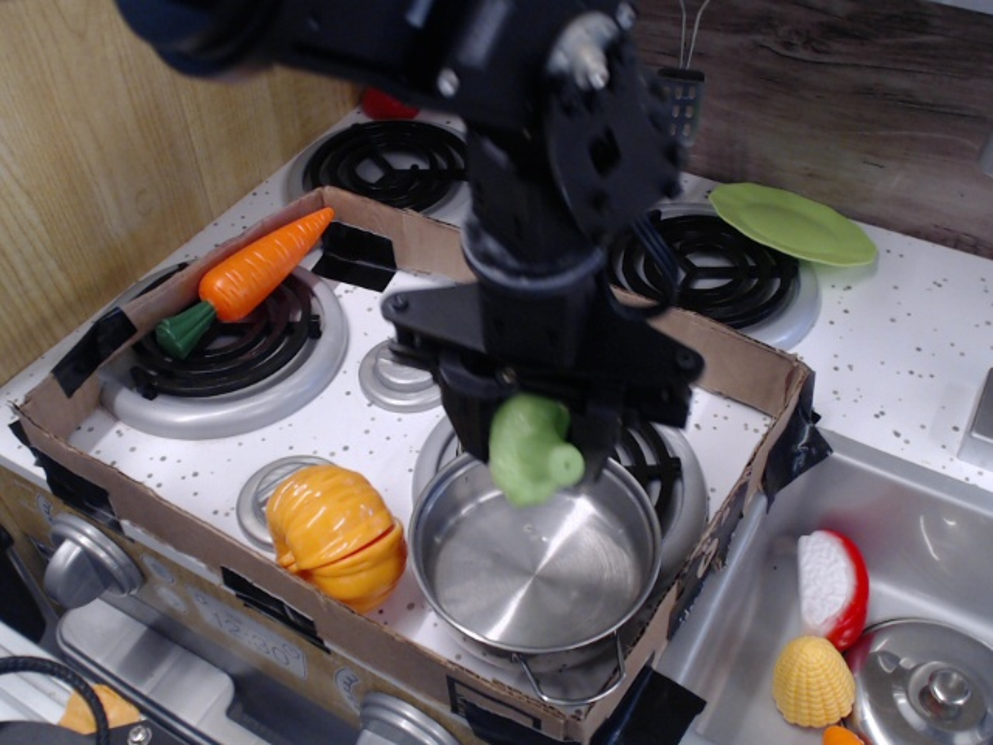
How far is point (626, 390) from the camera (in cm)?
29.6
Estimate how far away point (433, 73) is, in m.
0.176
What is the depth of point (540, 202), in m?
0.228
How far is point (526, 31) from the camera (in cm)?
18.1
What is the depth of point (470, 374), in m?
0.308
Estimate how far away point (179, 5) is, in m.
0.135
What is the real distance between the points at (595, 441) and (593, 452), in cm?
0.7
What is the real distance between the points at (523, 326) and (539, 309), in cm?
1.0
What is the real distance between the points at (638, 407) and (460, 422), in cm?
6.3
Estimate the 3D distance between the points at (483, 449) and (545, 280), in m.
0.110
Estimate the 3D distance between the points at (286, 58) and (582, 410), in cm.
16.5
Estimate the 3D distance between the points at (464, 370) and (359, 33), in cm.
15.5
